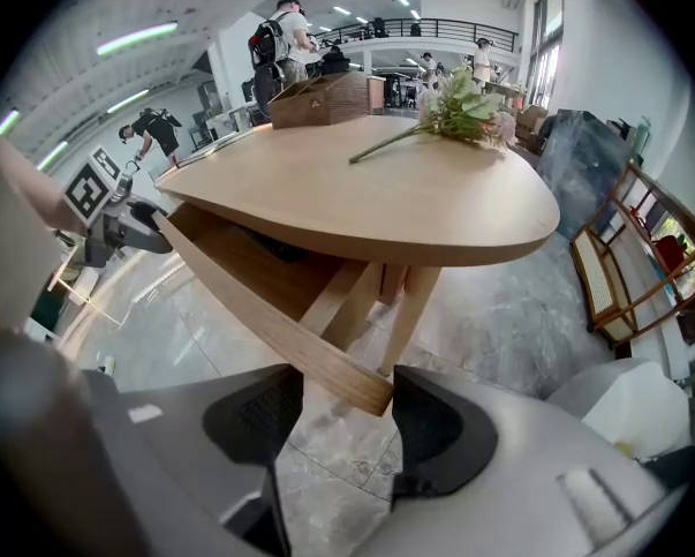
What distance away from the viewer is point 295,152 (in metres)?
0.160

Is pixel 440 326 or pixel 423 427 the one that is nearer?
pixel 423 427

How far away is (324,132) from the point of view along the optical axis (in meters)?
0.227

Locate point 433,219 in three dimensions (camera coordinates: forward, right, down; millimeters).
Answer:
(75, 41, -28)

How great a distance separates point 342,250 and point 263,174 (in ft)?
0.382

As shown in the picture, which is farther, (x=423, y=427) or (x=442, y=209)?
(x=442, y=209)

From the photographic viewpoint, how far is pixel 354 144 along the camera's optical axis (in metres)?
0.161

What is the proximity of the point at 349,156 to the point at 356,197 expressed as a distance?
7.8 cm

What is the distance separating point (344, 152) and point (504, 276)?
2.492 feet

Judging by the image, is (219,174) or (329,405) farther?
(329,405)

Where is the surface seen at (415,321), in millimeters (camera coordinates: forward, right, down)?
(220, 91, 57)

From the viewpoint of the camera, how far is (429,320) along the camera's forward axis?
48.7 cm

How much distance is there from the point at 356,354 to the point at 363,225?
0.441 m

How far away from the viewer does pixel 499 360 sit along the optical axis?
38.4cm

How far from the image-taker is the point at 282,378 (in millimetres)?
68

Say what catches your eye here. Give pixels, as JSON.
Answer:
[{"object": "wooden box", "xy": [322, 97]}]

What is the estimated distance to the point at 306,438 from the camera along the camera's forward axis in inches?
12.94

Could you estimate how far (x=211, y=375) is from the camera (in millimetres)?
421
